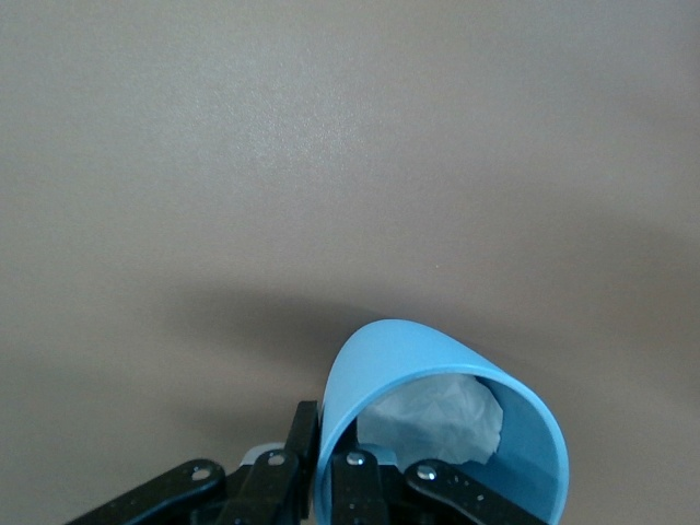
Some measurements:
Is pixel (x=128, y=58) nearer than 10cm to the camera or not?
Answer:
no
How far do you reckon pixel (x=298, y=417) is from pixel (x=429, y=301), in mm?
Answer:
103mm
